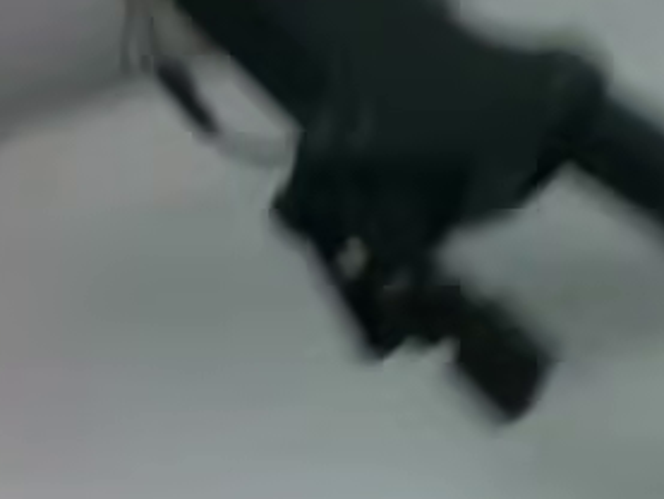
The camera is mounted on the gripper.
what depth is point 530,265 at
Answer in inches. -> ~18.8 inches
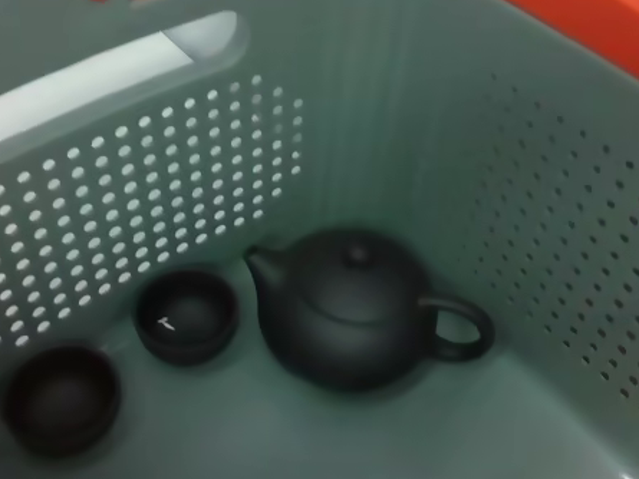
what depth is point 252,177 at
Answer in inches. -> ~15.4 inches
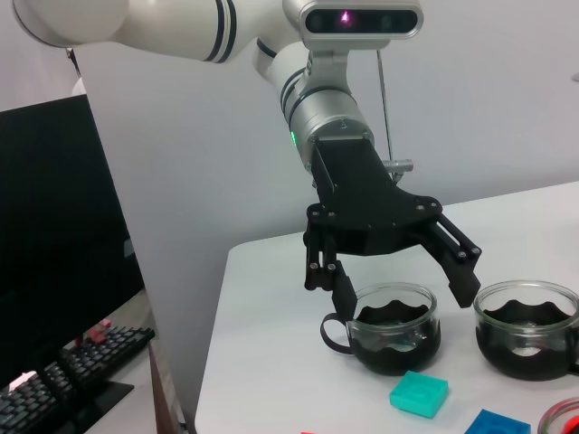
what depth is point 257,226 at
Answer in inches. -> ~32.3 inches
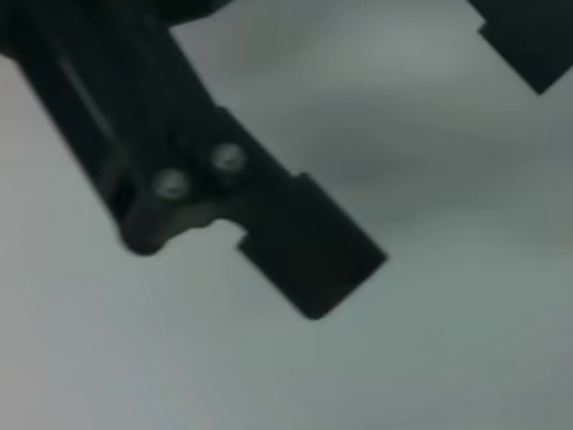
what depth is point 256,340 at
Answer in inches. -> ~9.3 inches
